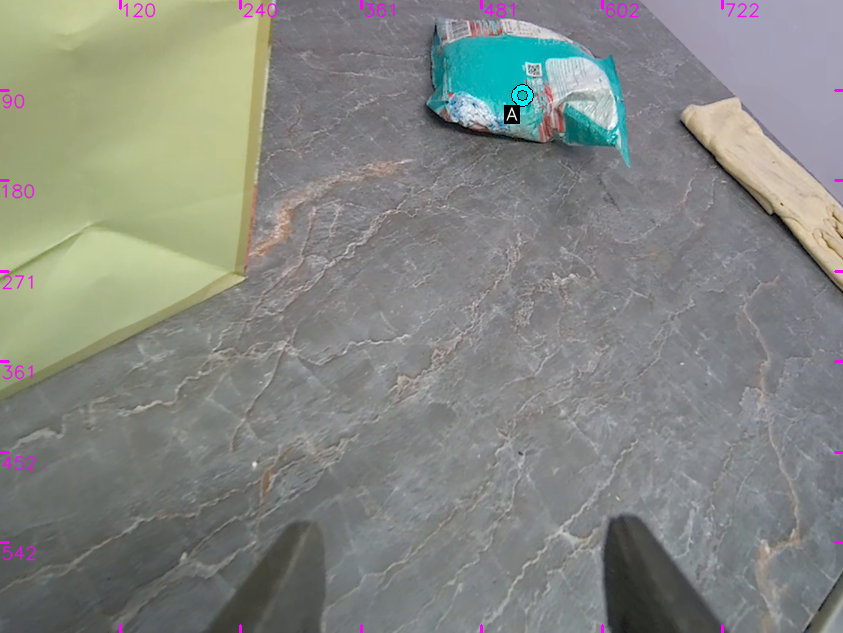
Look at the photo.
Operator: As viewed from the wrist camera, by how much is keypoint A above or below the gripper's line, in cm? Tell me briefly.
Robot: A correction of 0.8 centimetres up.
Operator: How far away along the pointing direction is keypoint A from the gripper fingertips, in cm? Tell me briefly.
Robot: Keypoint A: 31.9 centimetres.
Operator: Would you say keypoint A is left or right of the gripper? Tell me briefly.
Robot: Should be right.
